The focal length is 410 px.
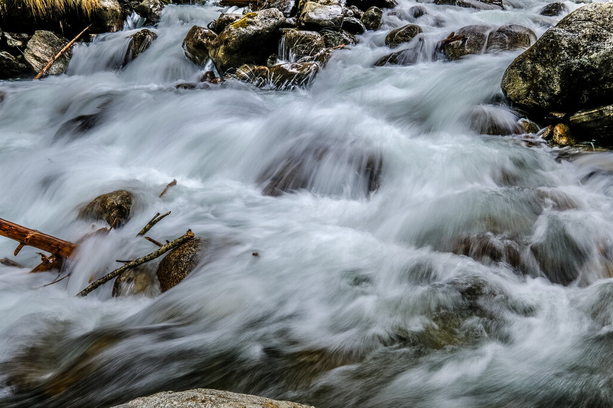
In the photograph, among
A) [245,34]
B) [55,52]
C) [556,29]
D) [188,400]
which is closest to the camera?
[188,400]

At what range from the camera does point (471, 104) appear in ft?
20.4

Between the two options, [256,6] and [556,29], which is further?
[256,6]

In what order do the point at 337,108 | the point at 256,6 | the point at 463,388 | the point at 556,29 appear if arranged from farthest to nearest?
the point at 256,6 → the point at 337,108 → the point at 556,29 → the point at 463,388

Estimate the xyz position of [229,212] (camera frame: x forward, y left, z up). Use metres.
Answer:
(4.80, 0.92, -0.10)

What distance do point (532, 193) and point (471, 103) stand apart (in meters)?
2.36

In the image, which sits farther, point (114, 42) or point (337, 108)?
point (114, 42)

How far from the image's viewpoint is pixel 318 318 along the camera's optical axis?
316cm

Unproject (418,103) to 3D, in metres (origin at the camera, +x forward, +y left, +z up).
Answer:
(6.75, -1.84, 1.65)

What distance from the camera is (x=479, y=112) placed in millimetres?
5893

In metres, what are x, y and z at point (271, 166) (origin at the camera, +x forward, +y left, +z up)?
(5.59, 0.48, 0.52)

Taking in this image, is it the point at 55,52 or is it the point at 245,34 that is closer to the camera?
the point at 245,34

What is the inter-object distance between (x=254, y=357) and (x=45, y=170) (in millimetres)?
4684

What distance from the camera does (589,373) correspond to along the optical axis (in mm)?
2416

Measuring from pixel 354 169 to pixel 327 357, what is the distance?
3.02m

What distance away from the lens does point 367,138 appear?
5821 mm

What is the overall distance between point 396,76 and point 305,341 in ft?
20.1

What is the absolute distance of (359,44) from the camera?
8787 mm

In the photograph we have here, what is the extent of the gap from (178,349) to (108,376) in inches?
18.1

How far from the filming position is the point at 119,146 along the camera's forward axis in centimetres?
652

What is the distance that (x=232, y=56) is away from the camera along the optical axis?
8067mm

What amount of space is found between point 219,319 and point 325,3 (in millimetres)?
8525

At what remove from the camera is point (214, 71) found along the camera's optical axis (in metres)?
8.42
